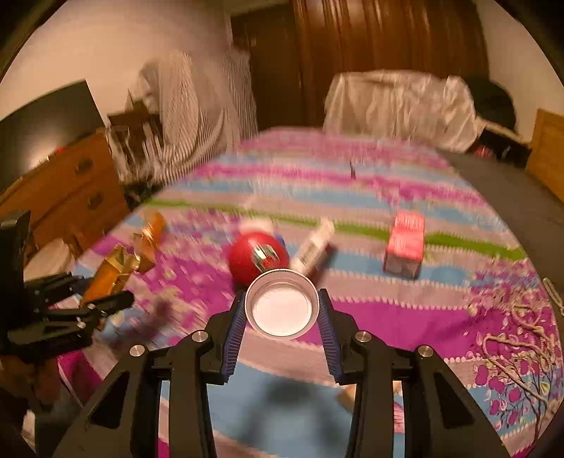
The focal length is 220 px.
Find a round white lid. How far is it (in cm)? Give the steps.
Location: (280, 305)
Edge pixels: (282, 268), (282, 339)
Apparent size = 339 − 268 = 71 px
Physical size ≈ 4.1 cm
Depth = focal length × physical size / apparent size = 220 × 4.1 / 71 = 12.7 cm
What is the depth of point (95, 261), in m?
0.319
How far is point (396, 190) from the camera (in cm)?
47.4
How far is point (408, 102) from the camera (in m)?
1.044
